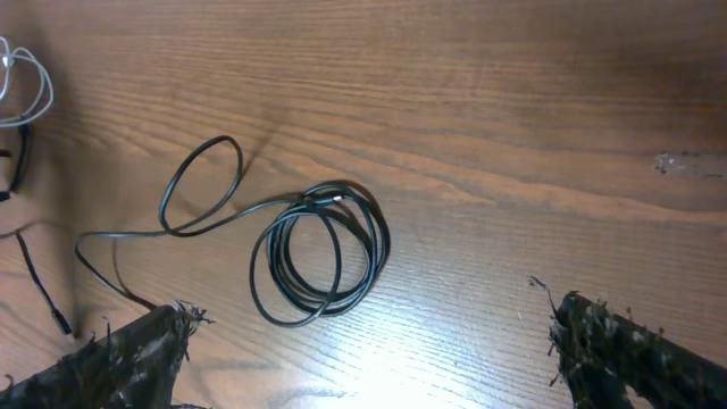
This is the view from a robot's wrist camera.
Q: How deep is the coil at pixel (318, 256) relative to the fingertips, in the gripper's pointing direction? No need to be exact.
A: about 0.21 m
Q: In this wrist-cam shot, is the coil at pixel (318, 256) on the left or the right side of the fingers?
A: left
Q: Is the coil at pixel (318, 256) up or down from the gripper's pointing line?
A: down
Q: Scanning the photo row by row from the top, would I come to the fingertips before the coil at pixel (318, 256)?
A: no
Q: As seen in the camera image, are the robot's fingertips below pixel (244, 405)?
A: no
